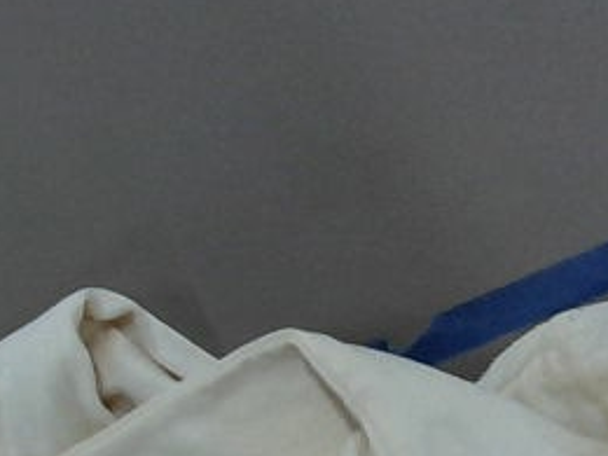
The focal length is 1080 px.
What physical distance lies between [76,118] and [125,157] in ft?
0.047

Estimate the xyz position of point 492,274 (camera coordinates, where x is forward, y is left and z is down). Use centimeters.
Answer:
(23.2, -4.0, 1.0)

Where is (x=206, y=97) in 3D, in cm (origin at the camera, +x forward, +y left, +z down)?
(23.6, 2.1, -2.9)

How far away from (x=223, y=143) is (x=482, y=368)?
0.074 m

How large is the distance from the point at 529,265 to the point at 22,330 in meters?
0.112

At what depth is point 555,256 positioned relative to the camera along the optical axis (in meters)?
0.230

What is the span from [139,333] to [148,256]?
18mm

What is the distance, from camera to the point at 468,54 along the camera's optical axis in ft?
0.747

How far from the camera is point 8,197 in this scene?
9.65 inches

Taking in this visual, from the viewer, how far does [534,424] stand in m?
0.227

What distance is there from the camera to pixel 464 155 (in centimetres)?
23.0

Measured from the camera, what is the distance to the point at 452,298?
0.234 m

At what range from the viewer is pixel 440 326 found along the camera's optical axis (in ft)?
0.771

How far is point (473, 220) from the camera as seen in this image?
0.760ft

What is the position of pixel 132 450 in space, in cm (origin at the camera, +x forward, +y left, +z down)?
(23.7, 3.8, 4.9)

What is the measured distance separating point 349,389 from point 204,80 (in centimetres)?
7.4

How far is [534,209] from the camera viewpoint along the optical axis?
0.753 feet
